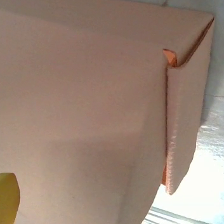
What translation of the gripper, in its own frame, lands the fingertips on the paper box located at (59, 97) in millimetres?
30 left, then 18 up, then 36 forward
